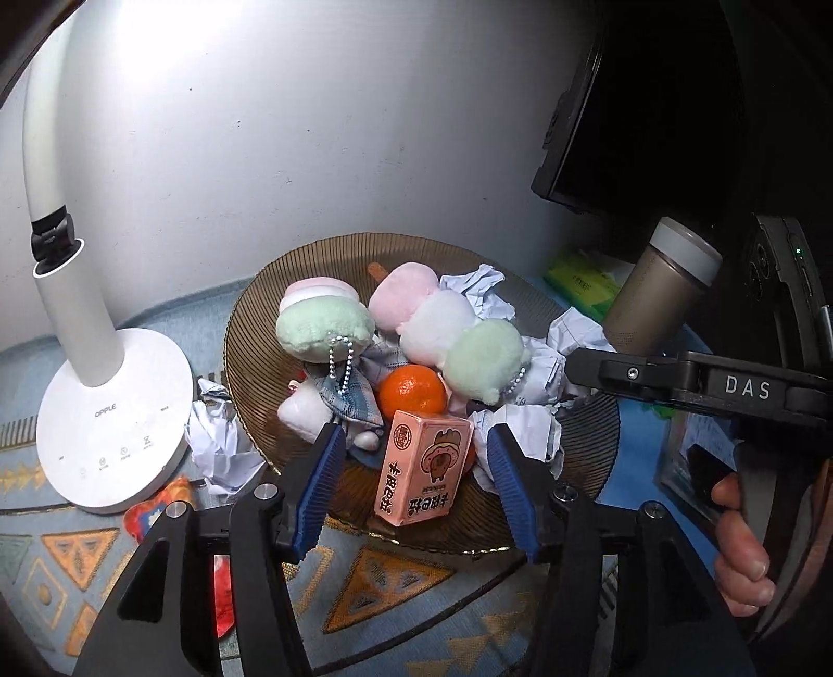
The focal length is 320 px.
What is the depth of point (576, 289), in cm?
44.1
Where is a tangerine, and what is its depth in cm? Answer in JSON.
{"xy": [411, 390], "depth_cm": 17.7}
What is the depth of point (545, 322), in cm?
27.8
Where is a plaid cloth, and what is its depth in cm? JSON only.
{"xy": [354, 385], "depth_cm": 16.9}
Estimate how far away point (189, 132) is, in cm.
14.8
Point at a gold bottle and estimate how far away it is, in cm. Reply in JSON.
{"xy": [656, 291], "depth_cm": 20.2}
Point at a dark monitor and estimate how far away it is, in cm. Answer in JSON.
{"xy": [598, 130], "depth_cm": 18.5}
